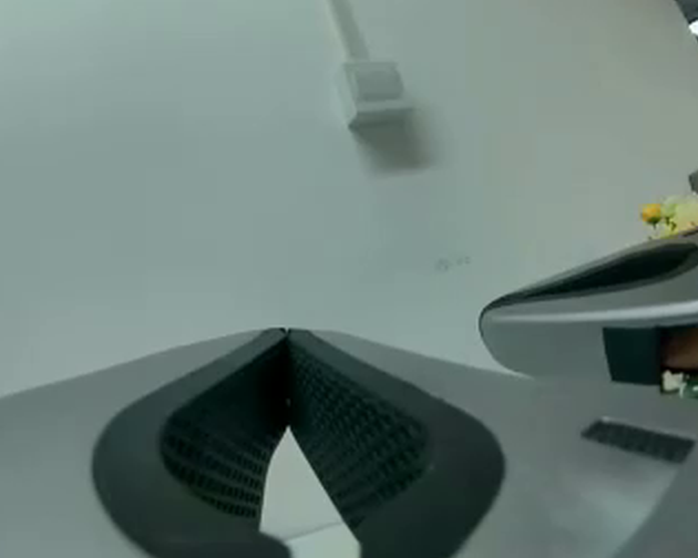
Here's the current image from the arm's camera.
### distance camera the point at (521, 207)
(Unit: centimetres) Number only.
53.4

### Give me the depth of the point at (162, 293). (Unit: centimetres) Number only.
36.5

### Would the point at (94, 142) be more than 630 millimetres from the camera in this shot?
No.

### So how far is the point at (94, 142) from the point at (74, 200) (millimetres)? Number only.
80

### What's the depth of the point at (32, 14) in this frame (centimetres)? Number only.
26.1

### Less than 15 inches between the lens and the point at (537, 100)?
No.

